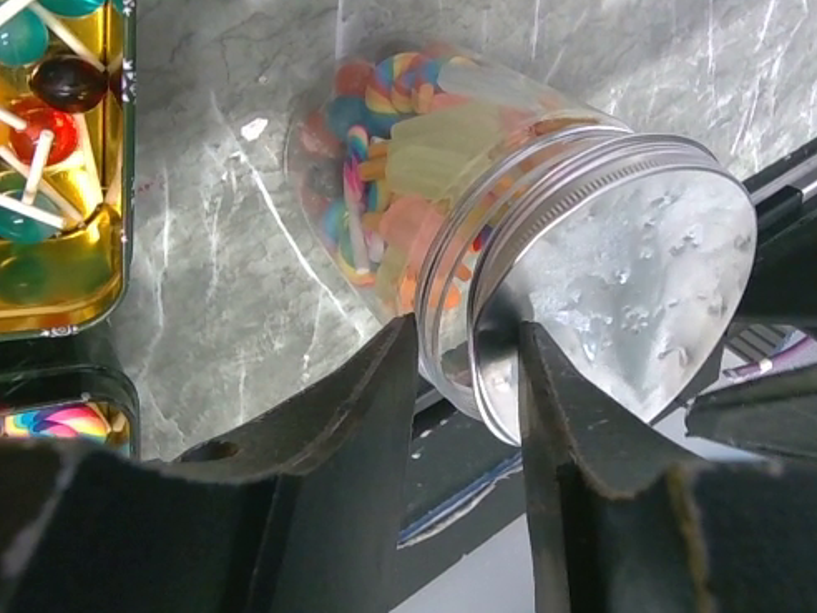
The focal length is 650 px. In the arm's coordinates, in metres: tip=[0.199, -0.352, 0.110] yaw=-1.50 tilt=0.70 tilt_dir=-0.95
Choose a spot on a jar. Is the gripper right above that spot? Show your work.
Jar: at (479, 201)
Spot straight below the gripper: (466, 332)
Offset right in the image ≈ 0.007 m
Offset up in the image ≈ 0.029 m
Image right, in the arm's axes = (cos(yaw), sin(yaw)) = (cos(-1.50), sin(-1.50)) = (0.071, -0.997)
Image up, in the arm's axes = (-sin(yaw), cos(yaw)) = (0.997, 0.071)
Move = offset right × image right + offset up × image up = 0.007 × (0.071, -0.997) + 0.029 × (0.997, 0.071) = (0.029, -0.005) m
Goal = tip + move = (0.199, -0.352) + (0.029, -0.005) = (0.228, -0.357) m
Distance to move = √(0.029² + (-0.005)²) = 0.029 m
Lined up (within 0.02 m)? 0.029 ≥ 0.02, so no
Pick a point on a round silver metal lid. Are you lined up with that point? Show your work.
Round silver metal lid: at (625, 255)
Spot straight below the gripper: (466, 332)
Offset right in the image ≈ 0.036 m
Offset up in the image ≈ 0.014 m
Image right, in the arm's axes = (cos(yaw), sin(yaw)) = (cos(-1.50), sin(-1.50)) = (0.071, -0.997)
Image up, in the arm's axes = (-sin(yaw), cos(yaw)) = (0.997, 0.071)
Move = offset right × image right + offset up × image up = 0.036 × (0.071, -0.997) + 0.014 × (0.997, 0.071) = (0.017, -0.035) m
Goal = tip + move = (0.199, -0.352) + (0.017, -0.035) = (0.216, -0.387) m
Distance to move = √(0.017² + (-0.035)²) = 0.039 m
Lined up (within 0.02 m)? 0.039 ≥ 0.02, so no
